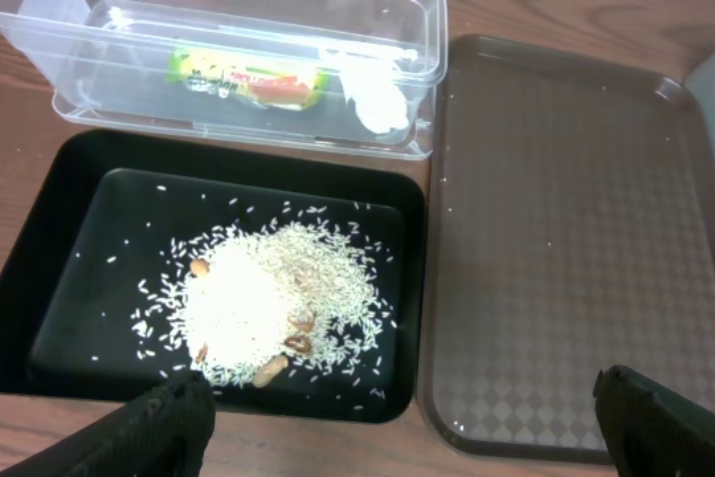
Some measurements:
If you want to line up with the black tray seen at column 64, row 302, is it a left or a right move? left
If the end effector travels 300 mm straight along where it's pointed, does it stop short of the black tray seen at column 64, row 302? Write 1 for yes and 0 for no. 0
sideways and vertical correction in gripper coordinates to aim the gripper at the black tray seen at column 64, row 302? 240 mm left, then 102 mm down
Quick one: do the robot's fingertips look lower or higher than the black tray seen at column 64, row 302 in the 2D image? lower
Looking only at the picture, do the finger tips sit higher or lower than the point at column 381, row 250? lower
